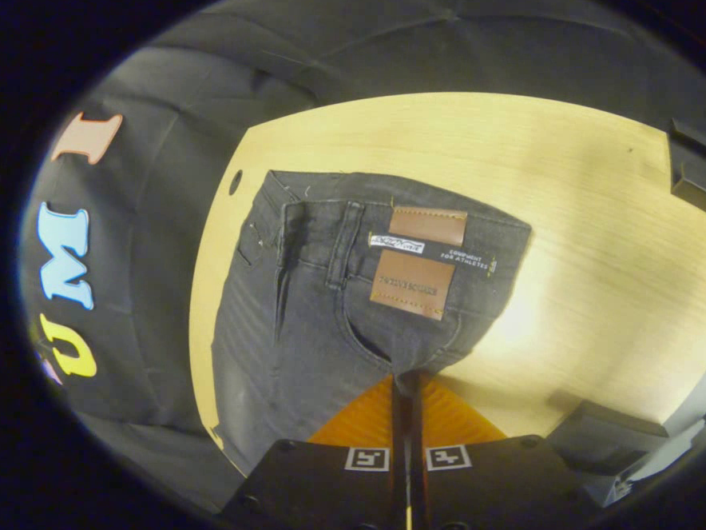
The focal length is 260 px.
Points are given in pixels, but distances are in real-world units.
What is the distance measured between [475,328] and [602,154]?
0.471 ft

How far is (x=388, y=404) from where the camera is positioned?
104mm

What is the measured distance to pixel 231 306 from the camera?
30.9cm

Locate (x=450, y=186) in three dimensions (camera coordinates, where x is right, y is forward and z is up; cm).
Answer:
(5.9, 14.7, 5.7)

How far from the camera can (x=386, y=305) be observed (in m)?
0.150

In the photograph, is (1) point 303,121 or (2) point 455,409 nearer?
(2) point 455,409

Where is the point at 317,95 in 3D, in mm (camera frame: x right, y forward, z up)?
(-132, 578, 538)

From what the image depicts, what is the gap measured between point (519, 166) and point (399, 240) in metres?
0.091

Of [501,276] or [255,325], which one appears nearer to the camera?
[501,276]

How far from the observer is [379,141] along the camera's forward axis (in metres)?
0.198

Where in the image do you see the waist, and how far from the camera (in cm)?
(403,217), 15.2 cm

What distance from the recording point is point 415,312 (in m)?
0.138

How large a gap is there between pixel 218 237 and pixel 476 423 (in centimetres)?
47.0

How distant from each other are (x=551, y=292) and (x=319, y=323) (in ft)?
0.501

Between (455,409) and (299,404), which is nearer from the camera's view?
(455,409)

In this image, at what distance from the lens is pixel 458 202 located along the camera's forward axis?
0.440 ft

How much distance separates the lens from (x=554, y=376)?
88 millimetres

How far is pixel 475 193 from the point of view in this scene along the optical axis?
5.29 inches
